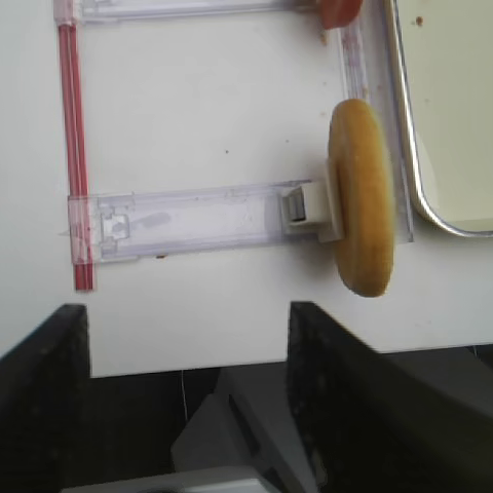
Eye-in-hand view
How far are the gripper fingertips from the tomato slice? ~21.6 cm
